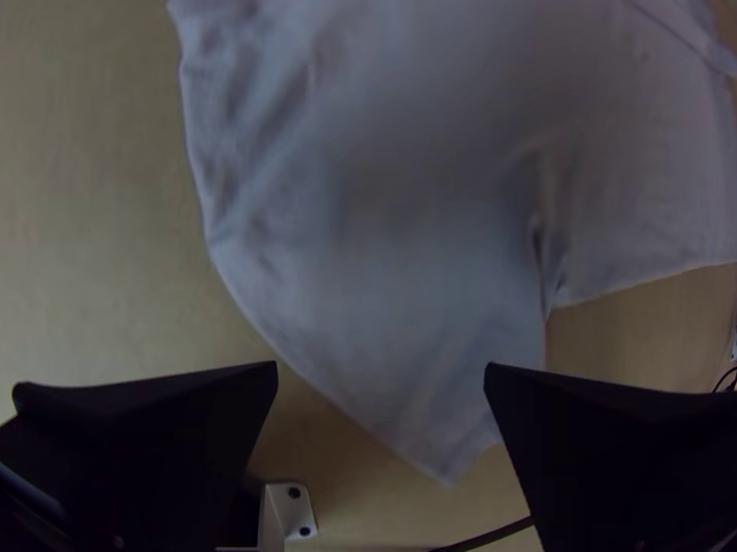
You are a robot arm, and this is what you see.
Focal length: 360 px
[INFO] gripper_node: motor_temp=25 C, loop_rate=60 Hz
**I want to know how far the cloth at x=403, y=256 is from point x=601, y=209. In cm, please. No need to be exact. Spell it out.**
fifteen centimetres

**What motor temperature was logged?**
25 C

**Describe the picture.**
A wrinkled, pale grey-white piece of fabric, possibly a garment, lies on a tan surface, with two dark gripper fingers at the bottom of the view.

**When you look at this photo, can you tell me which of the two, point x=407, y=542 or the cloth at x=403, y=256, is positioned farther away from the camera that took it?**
point x=407, y=542

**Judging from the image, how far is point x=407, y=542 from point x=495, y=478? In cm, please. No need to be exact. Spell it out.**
eight centimetres

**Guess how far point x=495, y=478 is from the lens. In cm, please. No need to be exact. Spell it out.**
twenty-one centimetres

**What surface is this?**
A plain tan surface, probably a tabletop

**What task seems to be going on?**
The gripper seems to be handling the fabric, perhaps to fold or flatten it.

